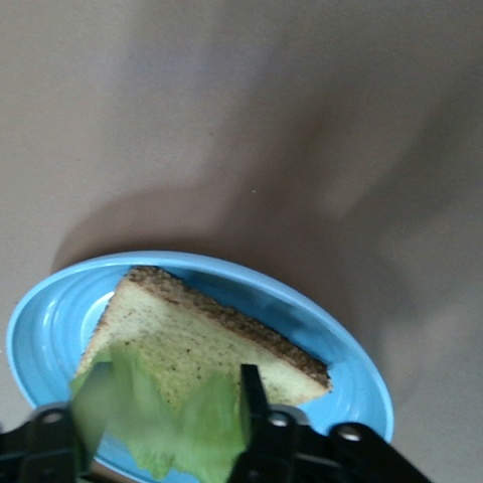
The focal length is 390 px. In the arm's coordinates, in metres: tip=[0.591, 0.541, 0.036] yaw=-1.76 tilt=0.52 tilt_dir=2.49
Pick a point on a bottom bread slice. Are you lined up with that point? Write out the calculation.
Bottom bread slice: at (202, 347)
Spot straight below the gripper: (191, 345)
Gap right in the image ≈ 0.005 m
Gap up in the image ≈ 0.000 m
Image right, in the arm's axes = (cos(yaw), sin(yaw)) = (cos(-1.76), sin(-1.76)) = (-0.188, -0.982)
Image up, in the arm's axes = (-sin(yaw), cos(yaw)) = (0.982, -0.188)
Move = gap right × image right + gap up × image up = 0.005 × (-0.188, -0.982) + 0.000 × (0.982, -0.188) = (-0.001, -0.005) m
New position = tip + move = (0.591, 0.541) + (-0.001, -0.005) = (0.590, 0.536) m
Distance to move = √((-0.001)² + (-0.005)²) = 0.005 m
Lined up (within 0.02 m)? 0.005 < 0.02, so yes
